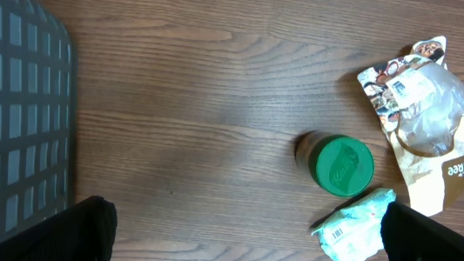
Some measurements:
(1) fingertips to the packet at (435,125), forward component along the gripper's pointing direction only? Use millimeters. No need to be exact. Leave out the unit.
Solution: 245
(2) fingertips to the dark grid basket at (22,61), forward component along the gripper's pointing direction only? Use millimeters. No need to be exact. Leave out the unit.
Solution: 146
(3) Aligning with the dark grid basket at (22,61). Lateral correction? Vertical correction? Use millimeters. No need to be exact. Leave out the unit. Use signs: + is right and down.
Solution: [-178, -12]
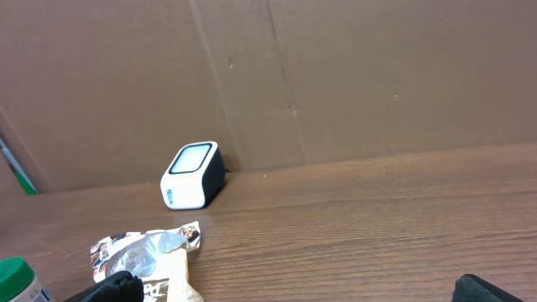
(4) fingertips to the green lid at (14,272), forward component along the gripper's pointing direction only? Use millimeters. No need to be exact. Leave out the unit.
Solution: 195
